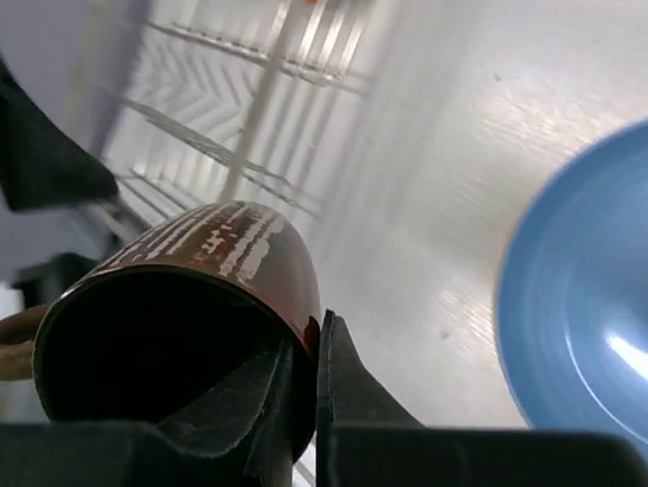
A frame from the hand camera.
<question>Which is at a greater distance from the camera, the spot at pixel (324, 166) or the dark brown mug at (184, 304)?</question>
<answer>My answer is the spot at pixel (324, 166).</answer>
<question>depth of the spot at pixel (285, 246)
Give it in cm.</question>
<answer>Approximately 15.4 cm.</answer>
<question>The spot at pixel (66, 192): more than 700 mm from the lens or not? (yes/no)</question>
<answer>No</answer>
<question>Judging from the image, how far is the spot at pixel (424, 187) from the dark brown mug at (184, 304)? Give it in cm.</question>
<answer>~26.7 cm</answer>
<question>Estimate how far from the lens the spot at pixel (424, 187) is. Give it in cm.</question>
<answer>Its depth is about 40.1 cm.</answer>
